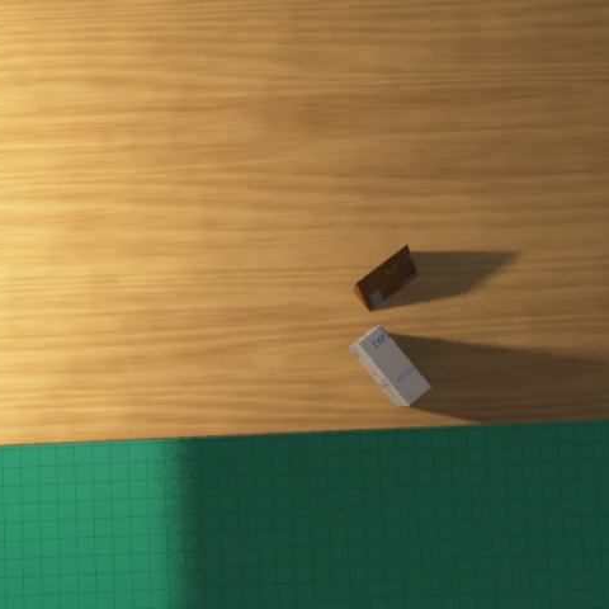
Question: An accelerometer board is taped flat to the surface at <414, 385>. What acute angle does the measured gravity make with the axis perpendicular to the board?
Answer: ~0°

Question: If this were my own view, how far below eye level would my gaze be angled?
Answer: ~84°

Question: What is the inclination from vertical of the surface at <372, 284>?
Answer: ~30°

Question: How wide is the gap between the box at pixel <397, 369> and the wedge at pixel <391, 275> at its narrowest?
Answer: ~0.019 m

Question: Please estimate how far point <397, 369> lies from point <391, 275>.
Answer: ~0.119 m

